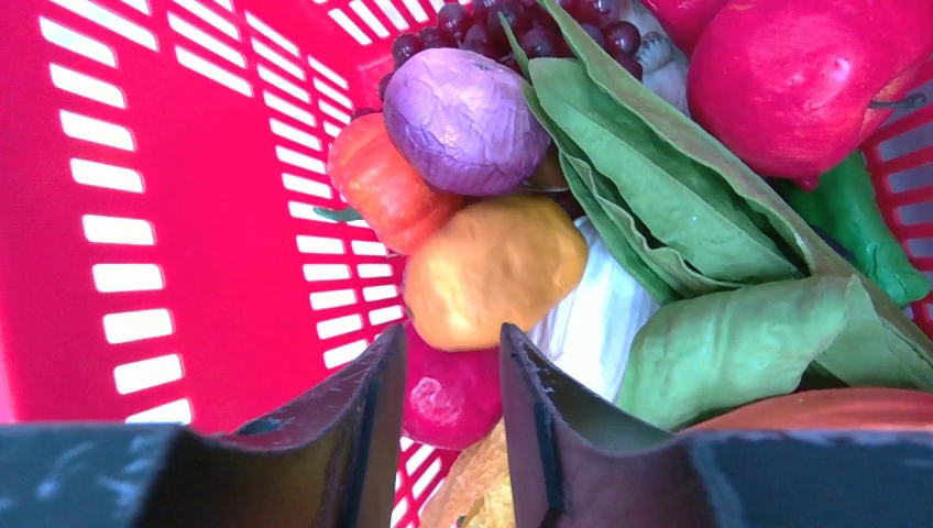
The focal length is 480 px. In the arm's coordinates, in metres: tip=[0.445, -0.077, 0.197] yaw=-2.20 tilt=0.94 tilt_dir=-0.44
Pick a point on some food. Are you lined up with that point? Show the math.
Food: at (496, 266)
Where the gripper would land if lowered vertically: (482, 323)
Gap right in the picture ≈ 0.006 m
Gap up in the picture ≈ 0.023 m
Picture right, in the arm's axes = (cos(yaw), sin(yaw)) = (cos(-2.20), sin(-2.20)) = (-0.589, -0.808)
Picture up, in the arm's axes = (-sin(yaw), cos(yaw)) = (0.808, -0.589)
Move = gap right * picture right + gap up * picture up = 0.006 * (-0.589, -0.808) + 0.023 * (0.808, -0.589) = (0.015, -0.018) m
New position = tip + move = (0.445, -0.077) + (0.015, -0.018) = (0.460, -0.095) m
Length of the move = sqrt(0.015^2 + (-0.018)^2) = 0.023 m
Lined up (within 0.02 m)? 0.023 >= 0.02, so no
